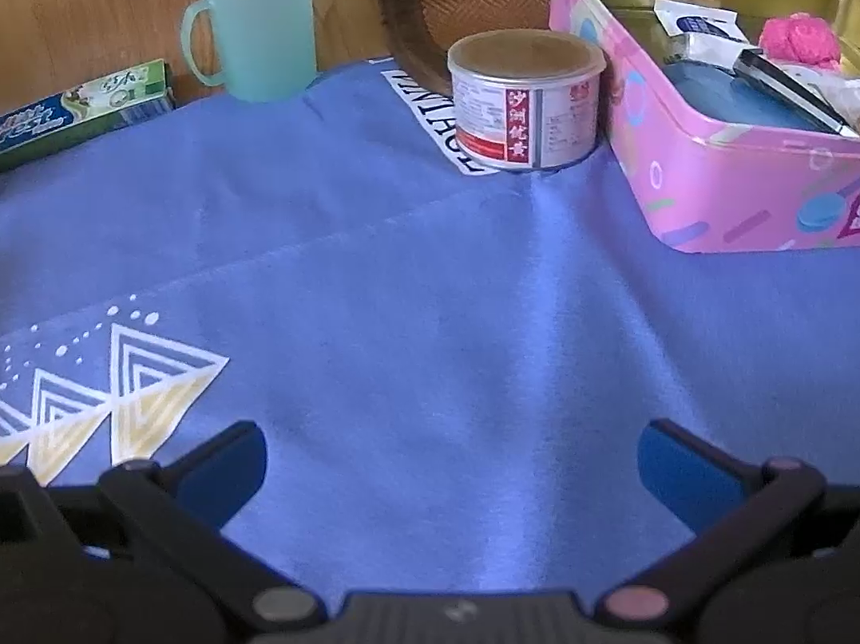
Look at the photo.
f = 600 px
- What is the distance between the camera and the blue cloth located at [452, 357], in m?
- approx. 0.227 m
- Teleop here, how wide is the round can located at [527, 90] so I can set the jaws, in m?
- approx. 0.077 m
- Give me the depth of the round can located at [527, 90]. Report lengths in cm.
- approx. 28.0 cm
